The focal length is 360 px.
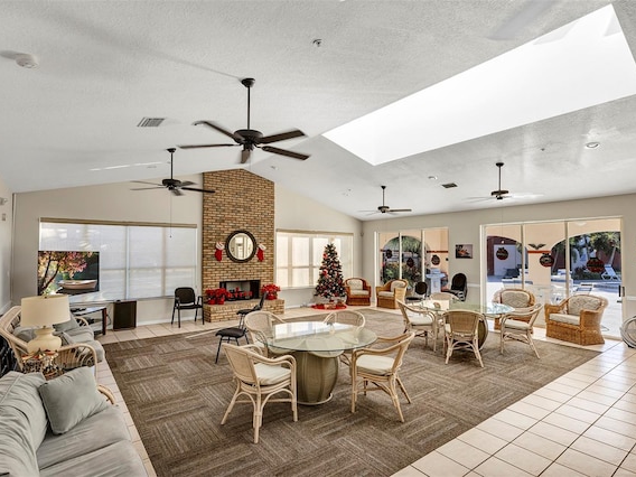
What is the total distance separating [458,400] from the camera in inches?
156

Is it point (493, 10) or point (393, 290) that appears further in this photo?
point (393, 290)

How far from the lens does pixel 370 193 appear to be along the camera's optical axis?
29.3 feet

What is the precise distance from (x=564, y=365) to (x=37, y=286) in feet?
30.1

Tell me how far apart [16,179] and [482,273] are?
952 centimetres

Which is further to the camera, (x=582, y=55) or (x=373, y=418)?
(x=582, y=55)

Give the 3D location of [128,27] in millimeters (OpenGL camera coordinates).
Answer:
(-1158, 1289, -2180)

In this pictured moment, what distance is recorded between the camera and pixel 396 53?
2.90 metres

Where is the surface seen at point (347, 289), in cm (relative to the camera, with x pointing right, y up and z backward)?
(89, -153, -1070)

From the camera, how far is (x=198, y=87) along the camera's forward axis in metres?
3.18

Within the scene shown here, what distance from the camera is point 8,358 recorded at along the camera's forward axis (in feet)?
13.9

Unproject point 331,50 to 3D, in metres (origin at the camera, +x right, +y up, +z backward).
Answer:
(0.11, 1.46, -2.78)

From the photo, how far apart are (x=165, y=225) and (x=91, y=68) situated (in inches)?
240

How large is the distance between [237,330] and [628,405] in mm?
4741

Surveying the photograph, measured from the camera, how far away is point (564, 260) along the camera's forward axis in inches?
298

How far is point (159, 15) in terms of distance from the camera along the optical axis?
2.10 metres

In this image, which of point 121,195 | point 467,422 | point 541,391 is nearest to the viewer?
point 467,422

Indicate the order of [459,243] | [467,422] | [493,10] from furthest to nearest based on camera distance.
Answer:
[459,243] > [467,422] > [493,10]

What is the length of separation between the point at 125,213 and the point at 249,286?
3.46 metres

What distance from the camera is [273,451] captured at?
2.90m

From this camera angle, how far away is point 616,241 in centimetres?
685

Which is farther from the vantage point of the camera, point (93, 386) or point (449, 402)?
point (449, 402)

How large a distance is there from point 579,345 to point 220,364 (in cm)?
608
